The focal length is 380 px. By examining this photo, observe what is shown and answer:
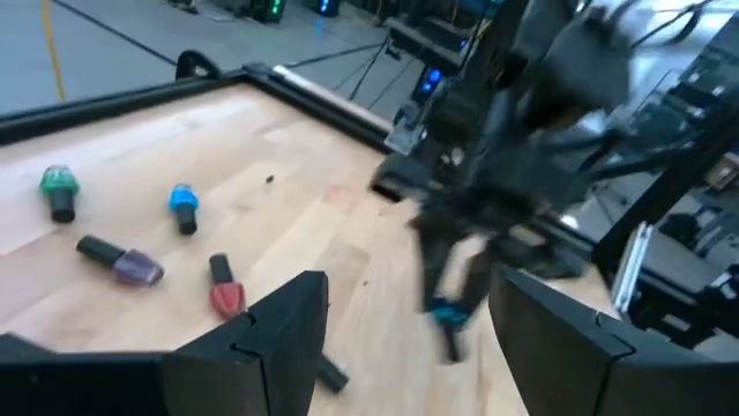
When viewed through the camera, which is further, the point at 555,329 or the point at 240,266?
the point at 240,266

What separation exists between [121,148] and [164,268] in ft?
0.588

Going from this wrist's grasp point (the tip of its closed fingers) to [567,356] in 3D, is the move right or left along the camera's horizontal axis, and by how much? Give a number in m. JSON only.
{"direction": "right", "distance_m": 0.026}

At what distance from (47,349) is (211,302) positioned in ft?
0.333

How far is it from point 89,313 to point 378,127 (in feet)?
1.827

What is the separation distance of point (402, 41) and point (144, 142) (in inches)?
39.29

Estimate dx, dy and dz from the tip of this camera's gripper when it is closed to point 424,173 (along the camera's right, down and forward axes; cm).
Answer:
(2.7, -4.7, 16.2)

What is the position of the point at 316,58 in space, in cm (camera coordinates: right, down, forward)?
(-60.5, -167.1, 405.5)

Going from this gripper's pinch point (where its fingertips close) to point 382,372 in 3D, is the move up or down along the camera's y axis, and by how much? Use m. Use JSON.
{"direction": "down", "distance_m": 0.114}

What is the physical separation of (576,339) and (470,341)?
0.339 meters

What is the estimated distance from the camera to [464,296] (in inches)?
11.16

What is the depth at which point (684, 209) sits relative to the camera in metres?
3.873

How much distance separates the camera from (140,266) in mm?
280

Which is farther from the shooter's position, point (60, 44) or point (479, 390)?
point (60, 44)

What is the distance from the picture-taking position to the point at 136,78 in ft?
7.536

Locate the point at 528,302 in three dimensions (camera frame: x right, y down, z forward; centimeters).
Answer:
(3.5, 2.0, 8.3)

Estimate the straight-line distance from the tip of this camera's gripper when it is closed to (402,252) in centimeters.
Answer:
35.1

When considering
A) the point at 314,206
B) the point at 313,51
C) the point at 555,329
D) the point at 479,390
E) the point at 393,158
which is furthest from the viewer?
the point at 313,51

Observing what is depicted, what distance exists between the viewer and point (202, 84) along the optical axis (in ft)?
1.888

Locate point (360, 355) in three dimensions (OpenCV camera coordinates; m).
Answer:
(-0.010, 0.121, 0.315)

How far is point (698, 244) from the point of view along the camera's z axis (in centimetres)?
362.9

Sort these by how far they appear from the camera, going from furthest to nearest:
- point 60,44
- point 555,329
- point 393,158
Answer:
point 60,44, point 393,158, point 555,329

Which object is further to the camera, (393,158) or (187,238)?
(187,238)

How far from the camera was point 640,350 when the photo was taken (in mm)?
60

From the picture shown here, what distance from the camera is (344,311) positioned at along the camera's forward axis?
1.137 feet

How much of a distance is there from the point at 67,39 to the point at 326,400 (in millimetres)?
3044

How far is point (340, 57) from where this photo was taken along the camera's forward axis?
4450 millimetres
